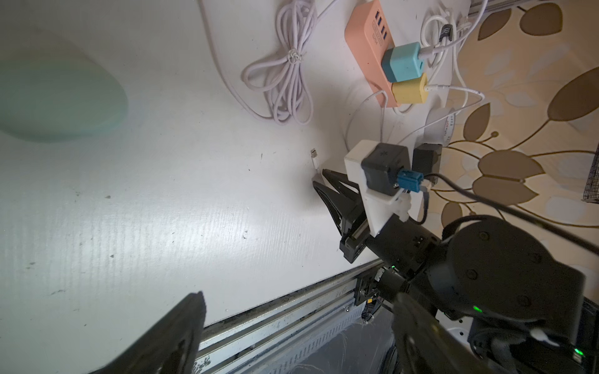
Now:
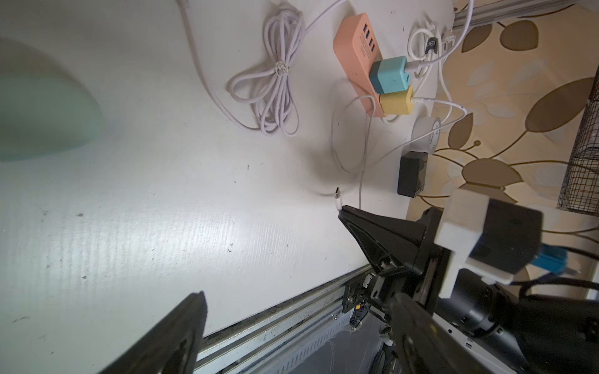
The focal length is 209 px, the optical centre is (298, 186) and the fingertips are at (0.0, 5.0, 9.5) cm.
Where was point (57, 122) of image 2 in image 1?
[90, 107]
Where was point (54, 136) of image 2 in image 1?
[87, 120]
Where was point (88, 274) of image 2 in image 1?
[115, 253]
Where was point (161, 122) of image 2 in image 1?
[180, 109]
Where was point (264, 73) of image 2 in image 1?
[277, 61]
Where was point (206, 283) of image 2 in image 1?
[223, 268]
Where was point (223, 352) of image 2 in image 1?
[238, 336]
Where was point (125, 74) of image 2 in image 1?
[148, 64]
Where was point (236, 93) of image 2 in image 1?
[250, 82]
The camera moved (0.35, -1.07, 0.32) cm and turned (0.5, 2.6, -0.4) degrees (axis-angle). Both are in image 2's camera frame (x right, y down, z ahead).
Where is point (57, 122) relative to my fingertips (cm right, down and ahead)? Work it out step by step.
Match in image 1: (90, 107)
Lens distortion: small
Without the rotation = (90, 107) rotated by (-0.5, -2.6, 0.4) degrees = (72, 104)
Parallax in y = 104 − 122 = -18 px
Pixels from centre = 104 − 186 = -82 px
Depth = (focal length × move down − pixels from centre × move ahead) ÷ parallax = (209 × (-1.07) − (-82) × 0.32) ÷ (-18) = (-223.63 − (-26.24)) ÷ (-18) = -197.39 ÷ (-18) = 11.0 cm
Right of the camera ≈ -12.7 cm
Down from the camera ≈ -3.2 cm
Offset = (right, down, depth) − fingertips = (-12.7, -3.2, 11.0) − (0.0, 5.0, 9.5) = (-12.7, -8.2, 1.5) cm
Between the fingers? no
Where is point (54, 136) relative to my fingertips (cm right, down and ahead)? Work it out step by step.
Match in image 1: (87, 120)
Lens distortion: small, but non-square pixels can throw off triangulation
Depth ≈ 11.2 cm
Right of the camera ≈ -13.1 cm
Down from the camera ≈ -2.5 cm
Offset = (right, down, depth) − fingertips = (-13.1, -2.5, 11.2) − (0.0, 5.0, 9.5) = (-13.1, -7.5, 1.7) cm
Between the fingers? no
